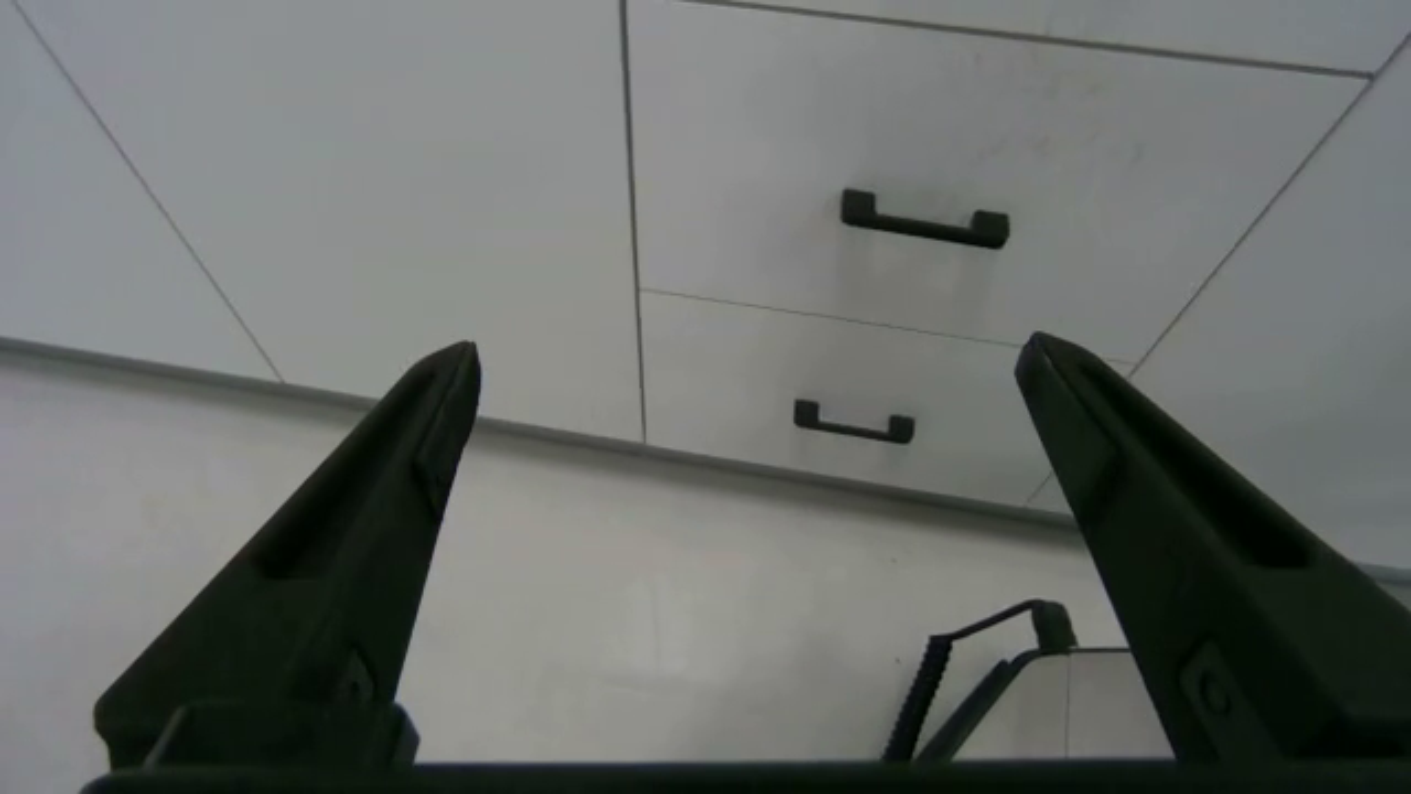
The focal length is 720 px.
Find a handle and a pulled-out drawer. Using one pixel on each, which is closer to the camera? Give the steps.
Handle: pixel (986, 232), depth ≈ 42.1 cm
Pulled-out drawer: pixel (1129, 151), depth ≈ 37.9 cm
Comparison: 37.9 < 42.1
Closer to the camera: pulled-out drawer
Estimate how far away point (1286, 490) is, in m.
0.60
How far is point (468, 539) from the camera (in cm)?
75.9
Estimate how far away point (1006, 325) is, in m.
0.49
